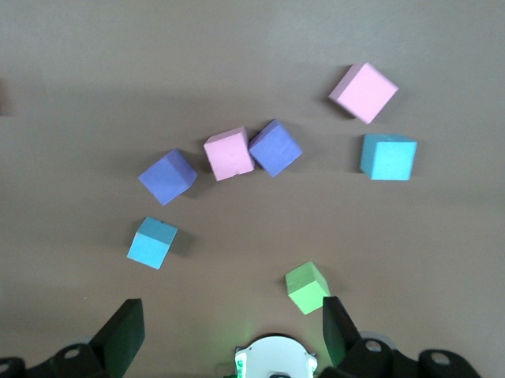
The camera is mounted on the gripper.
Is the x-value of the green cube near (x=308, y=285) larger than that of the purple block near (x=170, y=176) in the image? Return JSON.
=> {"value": "yes"}
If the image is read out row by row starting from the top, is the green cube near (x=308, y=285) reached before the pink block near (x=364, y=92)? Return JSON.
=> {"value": "no"}
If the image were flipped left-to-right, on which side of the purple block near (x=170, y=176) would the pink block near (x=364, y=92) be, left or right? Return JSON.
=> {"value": "left"}
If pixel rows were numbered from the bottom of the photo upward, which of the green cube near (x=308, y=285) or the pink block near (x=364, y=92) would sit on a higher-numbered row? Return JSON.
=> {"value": "the pink block"}
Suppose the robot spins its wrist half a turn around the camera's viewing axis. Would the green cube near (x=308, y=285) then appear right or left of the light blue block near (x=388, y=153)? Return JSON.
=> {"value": "right"}
